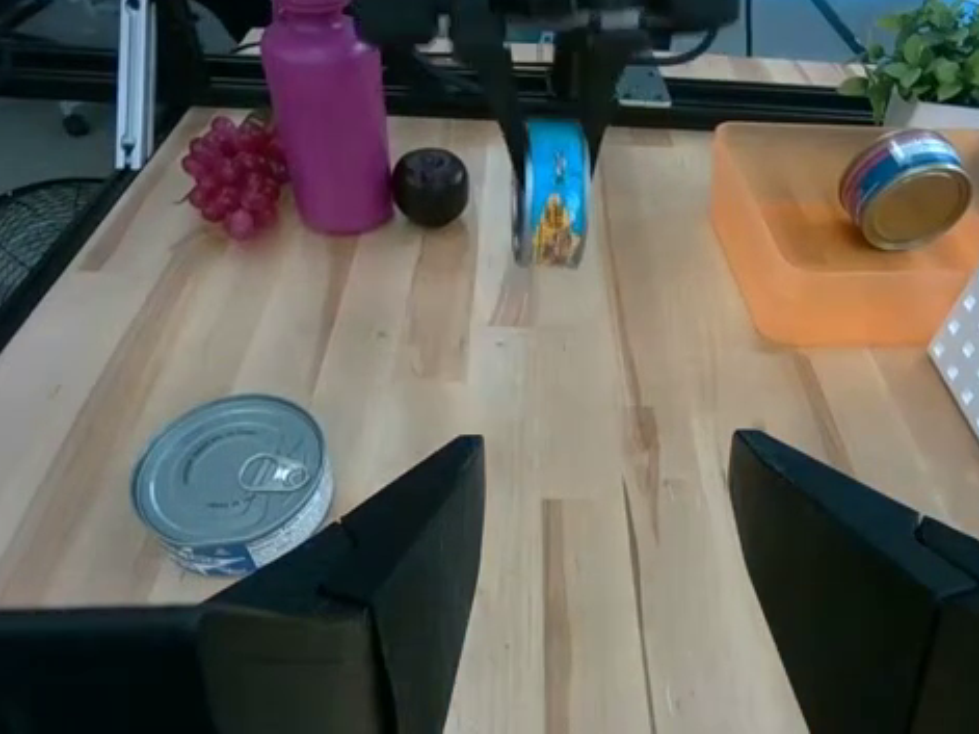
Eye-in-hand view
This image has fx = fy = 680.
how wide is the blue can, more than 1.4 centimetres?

yes

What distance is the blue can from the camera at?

35.1 centimetres

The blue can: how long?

7.7 centimetres

